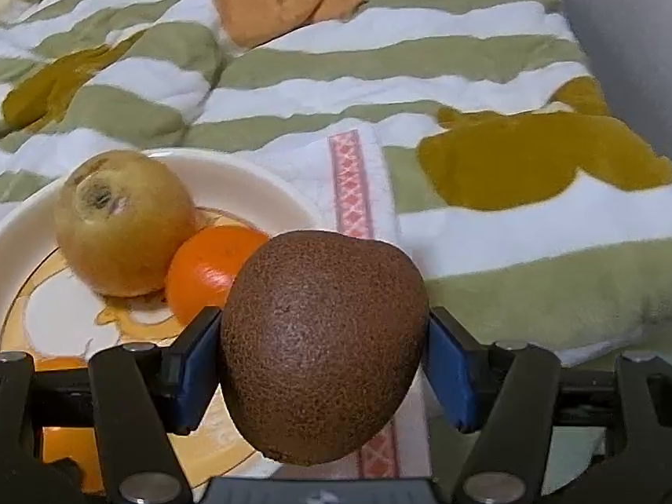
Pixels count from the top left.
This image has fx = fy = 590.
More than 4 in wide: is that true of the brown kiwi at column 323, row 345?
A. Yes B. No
B
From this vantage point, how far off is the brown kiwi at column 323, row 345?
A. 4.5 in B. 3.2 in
A
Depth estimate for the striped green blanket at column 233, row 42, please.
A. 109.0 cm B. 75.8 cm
B
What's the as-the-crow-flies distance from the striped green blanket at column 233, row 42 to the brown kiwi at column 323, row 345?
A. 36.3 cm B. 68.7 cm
B
